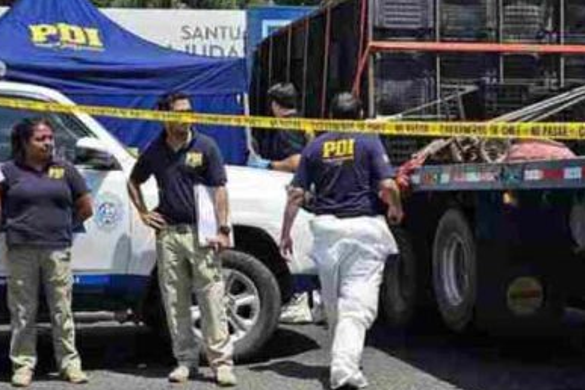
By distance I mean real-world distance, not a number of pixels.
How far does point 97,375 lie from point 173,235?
104cm

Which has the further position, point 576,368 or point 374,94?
point 374,94

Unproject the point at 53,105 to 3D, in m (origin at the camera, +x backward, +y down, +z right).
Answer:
(-7.66, -0.57, -1.51)

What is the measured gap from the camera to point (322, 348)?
28.3 ft

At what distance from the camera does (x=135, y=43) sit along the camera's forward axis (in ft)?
47.0

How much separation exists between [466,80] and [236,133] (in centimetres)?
441

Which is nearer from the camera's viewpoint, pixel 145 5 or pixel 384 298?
pixel 384 298

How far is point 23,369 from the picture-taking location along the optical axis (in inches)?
281

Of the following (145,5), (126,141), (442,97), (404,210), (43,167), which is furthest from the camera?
(145,5)

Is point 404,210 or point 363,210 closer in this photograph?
point 363,210

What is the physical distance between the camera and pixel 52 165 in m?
7.12

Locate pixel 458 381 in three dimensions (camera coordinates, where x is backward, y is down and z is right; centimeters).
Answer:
(-748, 113, 101)

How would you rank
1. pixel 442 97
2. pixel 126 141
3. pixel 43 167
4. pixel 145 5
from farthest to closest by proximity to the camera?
pixel 145 5
pixel 126 141
pixel 442 97
pixel 43 167

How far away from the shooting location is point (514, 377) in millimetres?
7616

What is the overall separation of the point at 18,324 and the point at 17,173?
0.89 metres

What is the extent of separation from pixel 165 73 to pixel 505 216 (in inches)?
265

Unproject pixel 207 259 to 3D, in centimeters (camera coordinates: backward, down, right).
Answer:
(-728, 38, -50)

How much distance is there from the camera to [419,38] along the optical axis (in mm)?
10676

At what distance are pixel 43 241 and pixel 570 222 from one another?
3.02 metres

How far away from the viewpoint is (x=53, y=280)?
281 inches

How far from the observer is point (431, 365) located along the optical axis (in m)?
8.05

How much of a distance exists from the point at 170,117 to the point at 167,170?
33 cm

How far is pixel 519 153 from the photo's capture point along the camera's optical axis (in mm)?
7692
